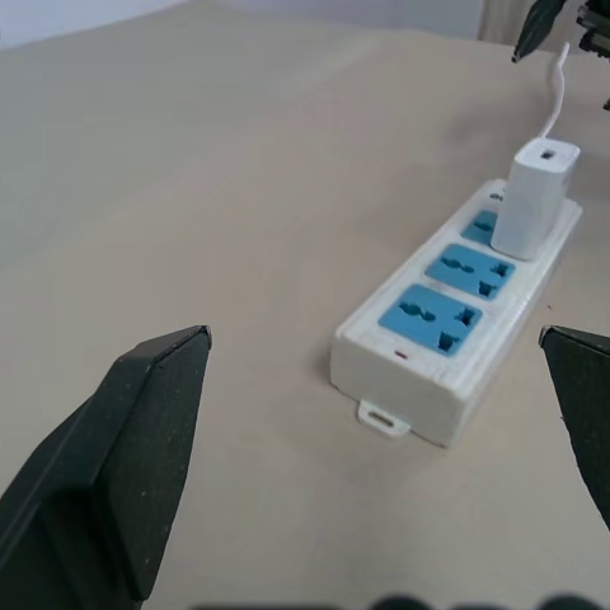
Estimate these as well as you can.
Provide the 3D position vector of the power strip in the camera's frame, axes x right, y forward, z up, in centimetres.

(3.4, 18.7, -1.7)

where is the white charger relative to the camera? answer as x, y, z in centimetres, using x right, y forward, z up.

(9.1, 20.8, 5.8)

